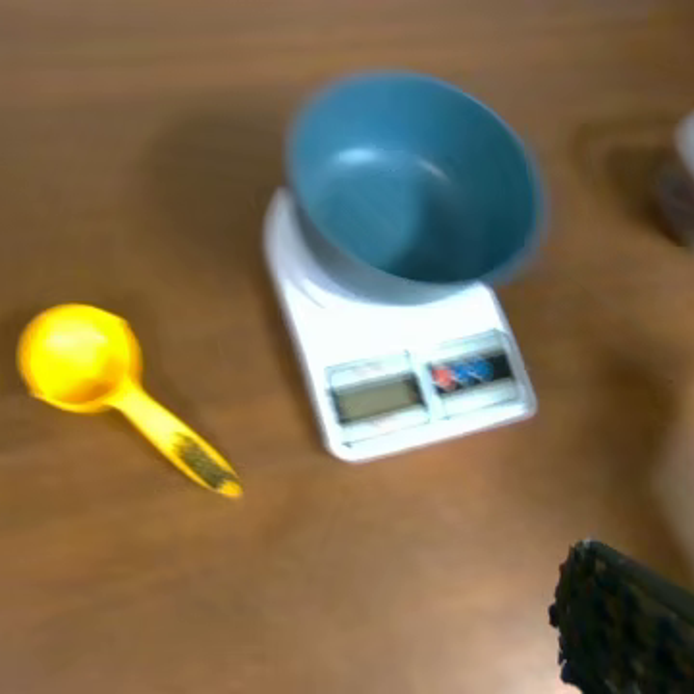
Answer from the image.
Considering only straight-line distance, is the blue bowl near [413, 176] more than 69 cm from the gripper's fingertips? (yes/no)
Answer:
no
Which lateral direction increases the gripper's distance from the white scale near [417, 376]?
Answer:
left
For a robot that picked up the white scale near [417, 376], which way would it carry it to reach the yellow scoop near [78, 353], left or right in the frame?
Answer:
left
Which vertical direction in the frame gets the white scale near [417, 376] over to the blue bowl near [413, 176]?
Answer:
up
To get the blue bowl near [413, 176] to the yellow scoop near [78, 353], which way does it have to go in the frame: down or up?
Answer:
down
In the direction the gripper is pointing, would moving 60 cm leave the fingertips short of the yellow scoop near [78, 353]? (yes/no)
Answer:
no
